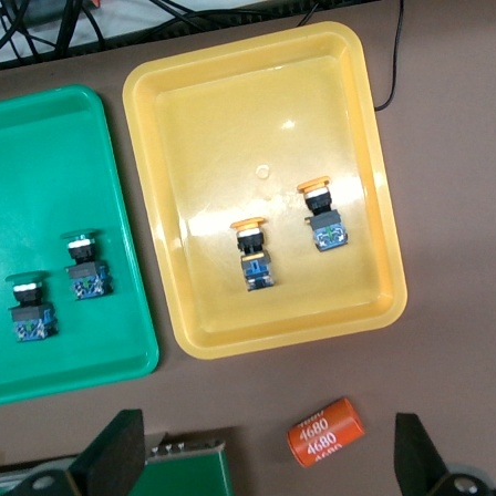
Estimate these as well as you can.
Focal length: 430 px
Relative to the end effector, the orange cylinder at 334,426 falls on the right.
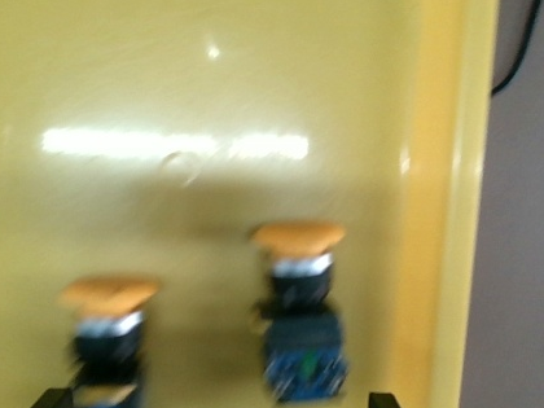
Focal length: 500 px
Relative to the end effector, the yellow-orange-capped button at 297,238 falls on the right.
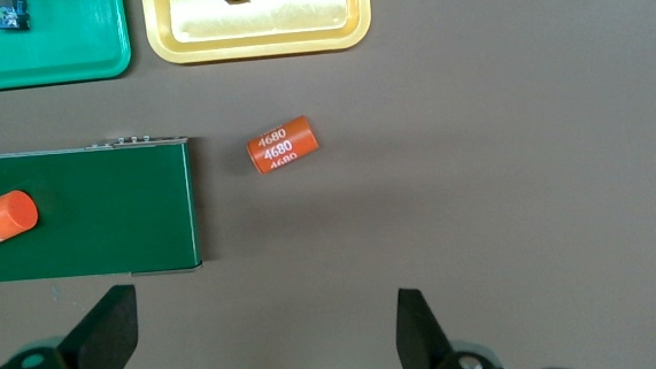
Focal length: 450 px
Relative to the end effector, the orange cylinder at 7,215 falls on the left.
